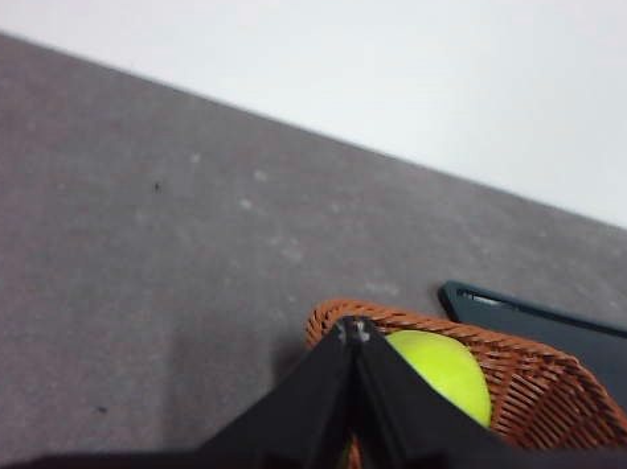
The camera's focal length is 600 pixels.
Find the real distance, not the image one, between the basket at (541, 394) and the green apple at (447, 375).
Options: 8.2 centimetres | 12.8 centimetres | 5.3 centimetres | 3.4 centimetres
12.8 centimetres
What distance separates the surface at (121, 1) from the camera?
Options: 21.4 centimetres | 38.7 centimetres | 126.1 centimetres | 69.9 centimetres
69.9 centimetres
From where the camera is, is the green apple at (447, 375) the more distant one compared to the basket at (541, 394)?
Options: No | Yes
No
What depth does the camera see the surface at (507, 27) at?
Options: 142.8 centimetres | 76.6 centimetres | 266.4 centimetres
76.6 centimetres
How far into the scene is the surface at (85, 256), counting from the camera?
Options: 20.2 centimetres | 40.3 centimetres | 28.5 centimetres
40.3 centimetres
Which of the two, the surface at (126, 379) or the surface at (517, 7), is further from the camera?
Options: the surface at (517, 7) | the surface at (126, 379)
the surface at (517, 7)
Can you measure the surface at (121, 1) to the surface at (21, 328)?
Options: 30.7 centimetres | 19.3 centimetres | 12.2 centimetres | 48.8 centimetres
48.8 centimetres
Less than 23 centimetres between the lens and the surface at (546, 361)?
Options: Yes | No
No
